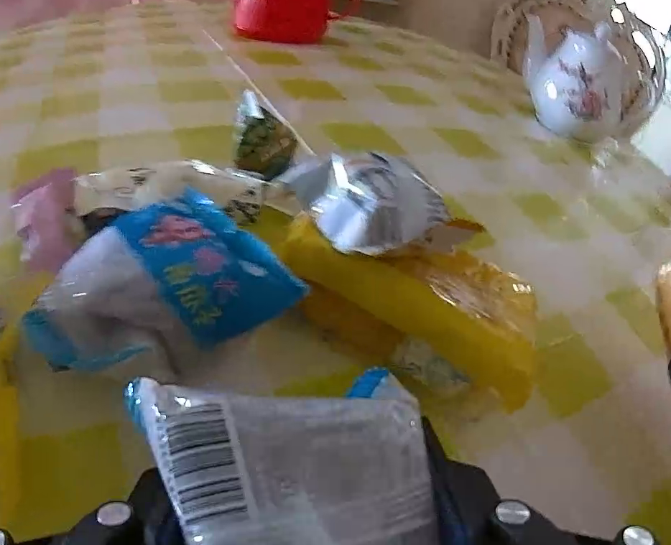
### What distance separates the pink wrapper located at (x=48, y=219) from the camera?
roughly 16.3 centimeters

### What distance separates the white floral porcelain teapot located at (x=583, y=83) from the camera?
roughly 45.1 centimeters

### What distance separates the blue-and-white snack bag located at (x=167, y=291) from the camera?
roughly 12.4 centimeters

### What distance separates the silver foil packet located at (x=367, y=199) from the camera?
roughly 13.6 centimeters

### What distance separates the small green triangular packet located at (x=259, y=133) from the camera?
roughly 23.2 centimeters

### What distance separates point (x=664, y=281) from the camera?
roughly 15.9 centimeters

